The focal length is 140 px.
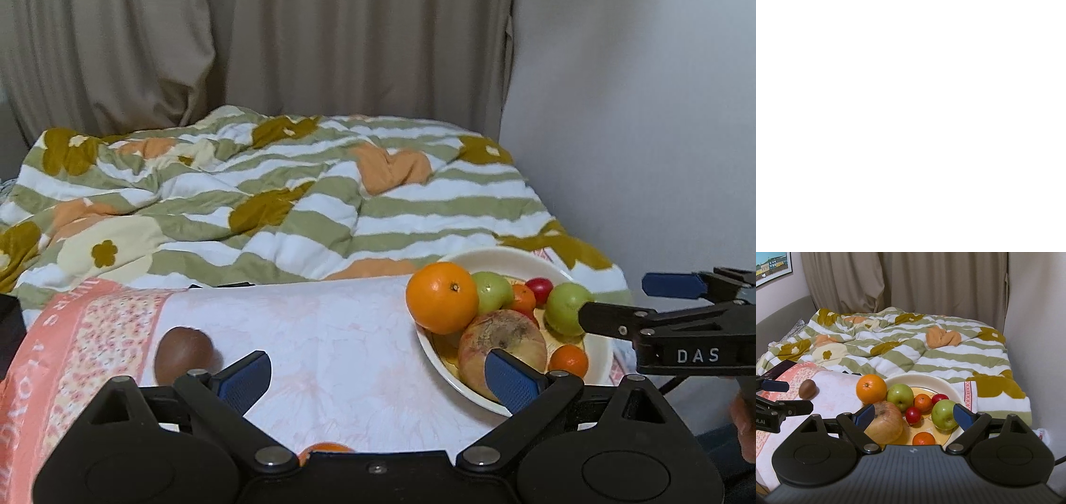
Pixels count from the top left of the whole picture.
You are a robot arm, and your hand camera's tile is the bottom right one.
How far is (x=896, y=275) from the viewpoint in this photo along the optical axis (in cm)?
110.8

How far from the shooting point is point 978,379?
1.608 ft

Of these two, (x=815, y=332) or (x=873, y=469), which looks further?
(x=815, y=332)

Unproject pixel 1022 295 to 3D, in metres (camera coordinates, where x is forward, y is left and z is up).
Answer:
(0.650, -0.722, 0.500)

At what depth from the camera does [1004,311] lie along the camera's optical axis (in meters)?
0.973

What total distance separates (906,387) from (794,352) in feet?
3.672

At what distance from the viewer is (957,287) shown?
108.1 cm

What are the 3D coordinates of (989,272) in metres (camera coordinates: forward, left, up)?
(0.887, -0.645, 0.840)

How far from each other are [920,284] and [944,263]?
1.038ft

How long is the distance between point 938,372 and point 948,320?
666 mm

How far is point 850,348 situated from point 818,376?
0.463 metres

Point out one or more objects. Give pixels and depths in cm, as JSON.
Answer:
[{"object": "plate", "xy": [952, 387], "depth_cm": 28.4}]

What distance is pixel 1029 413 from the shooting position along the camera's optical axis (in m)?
0.334

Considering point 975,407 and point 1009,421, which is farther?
point 975,407

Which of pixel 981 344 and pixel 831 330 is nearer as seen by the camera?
pixel 981 344

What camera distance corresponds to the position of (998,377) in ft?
1.507

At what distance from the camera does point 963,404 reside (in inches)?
9.86

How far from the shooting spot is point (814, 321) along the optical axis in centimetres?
103.3
